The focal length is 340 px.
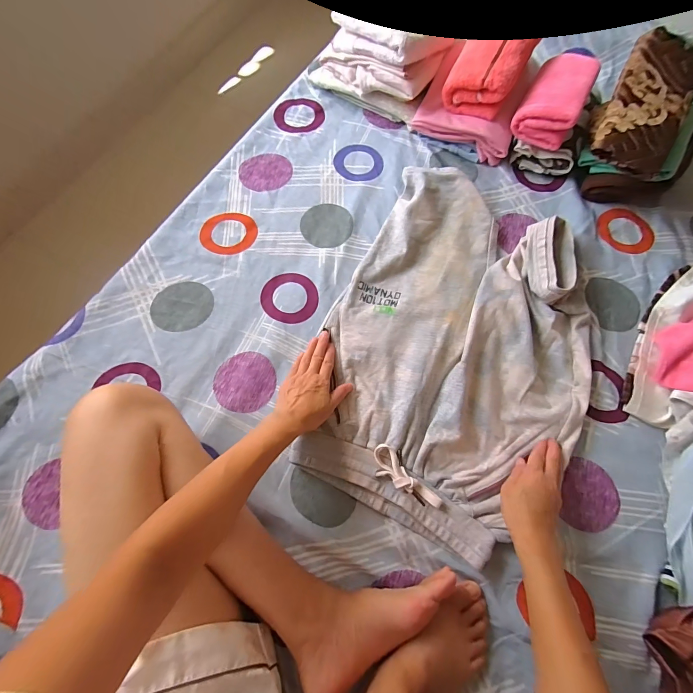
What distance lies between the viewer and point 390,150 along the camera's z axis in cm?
65.6

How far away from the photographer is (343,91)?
669 mm

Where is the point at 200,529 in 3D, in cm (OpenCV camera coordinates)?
(-12.9, 16.2, 30.2)

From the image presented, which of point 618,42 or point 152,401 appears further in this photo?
point 618,42

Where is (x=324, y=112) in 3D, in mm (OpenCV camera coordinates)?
(-45, -470, 688)

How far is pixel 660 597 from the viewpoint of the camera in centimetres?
42.4

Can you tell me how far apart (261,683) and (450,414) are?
36.3 cm

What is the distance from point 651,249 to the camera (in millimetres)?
579

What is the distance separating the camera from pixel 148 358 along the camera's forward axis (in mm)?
529

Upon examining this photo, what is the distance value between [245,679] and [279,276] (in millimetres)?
510

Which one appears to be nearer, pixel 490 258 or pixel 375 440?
pixel 375 440

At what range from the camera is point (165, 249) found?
1.917 feet

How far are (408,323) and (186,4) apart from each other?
4.659 feet

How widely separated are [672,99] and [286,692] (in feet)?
3.175

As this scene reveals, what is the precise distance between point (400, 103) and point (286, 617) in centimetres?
81.9

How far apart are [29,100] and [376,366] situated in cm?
138.6

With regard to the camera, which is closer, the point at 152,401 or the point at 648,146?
the point at 152,401

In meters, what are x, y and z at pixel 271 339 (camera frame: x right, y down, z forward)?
(-0.118, -0.011, 0.537)

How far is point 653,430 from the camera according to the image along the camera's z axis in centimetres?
48.4

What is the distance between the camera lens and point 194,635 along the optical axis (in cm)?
34.0

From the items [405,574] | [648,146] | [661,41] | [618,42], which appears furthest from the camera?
[618,42]

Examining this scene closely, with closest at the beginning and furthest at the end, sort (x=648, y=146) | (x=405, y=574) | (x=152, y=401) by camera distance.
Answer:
(x=152, y=401) → (x=405, y=574) → (x=648, y=146)

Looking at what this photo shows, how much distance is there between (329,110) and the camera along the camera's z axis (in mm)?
689
